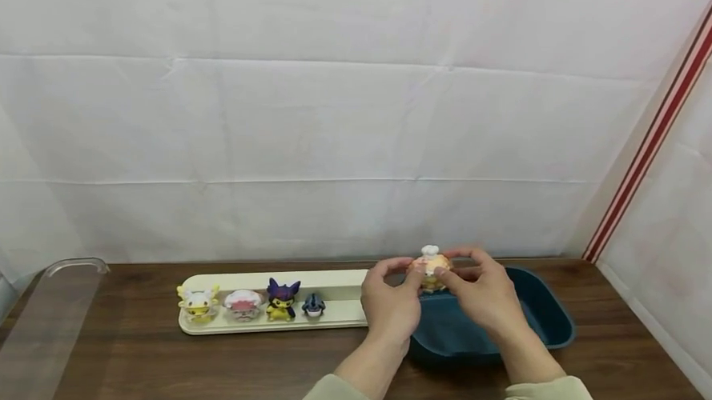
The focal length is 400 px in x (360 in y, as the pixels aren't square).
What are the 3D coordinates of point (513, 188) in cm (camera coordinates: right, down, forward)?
(27.3, -2.1, 70.9)

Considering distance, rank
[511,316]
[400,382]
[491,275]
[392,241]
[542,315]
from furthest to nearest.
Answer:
[392,241], [542,315], [400,382], [491,275], [511,316]

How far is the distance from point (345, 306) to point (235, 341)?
0.17m

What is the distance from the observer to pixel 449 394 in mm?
518

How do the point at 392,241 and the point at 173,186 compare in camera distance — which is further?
the point at 392,241

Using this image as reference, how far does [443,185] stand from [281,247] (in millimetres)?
303

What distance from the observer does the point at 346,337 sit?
1.962 feet

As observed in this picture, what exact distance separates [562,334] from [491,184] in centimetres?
28.1

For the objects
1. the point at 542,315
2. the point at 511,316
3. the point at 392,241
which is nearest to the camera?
the point at 511,316

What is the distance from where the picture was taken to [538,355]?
0.40m

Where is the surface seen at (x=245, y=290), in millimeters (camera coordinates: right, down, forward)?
(-157, 143, 554)

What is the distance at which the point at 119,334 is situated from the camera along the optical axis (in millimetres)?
556

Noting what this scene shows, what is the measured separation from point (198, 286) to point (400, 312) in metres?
0.29

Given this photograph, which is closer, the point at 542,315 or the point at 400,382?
the point at 400,382

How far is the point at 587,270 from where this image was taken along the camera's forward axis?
0.77 meters

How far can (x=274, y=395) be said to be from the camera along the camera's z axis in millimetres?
504

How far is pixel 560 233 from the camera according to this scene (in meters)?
0.79

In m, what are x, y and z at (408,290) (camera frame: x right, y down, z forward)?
(0.063, 0.122, 0.478)

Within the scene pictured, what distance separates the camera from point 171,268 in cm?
66.3

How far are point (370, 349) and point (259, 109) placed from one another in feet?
1.21

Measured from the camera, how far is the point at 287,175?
2.025ft

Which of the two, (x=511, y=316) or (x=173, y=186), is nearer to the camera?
(x=511, y=316)

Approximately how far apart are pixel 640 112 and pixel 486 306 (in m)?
0.47
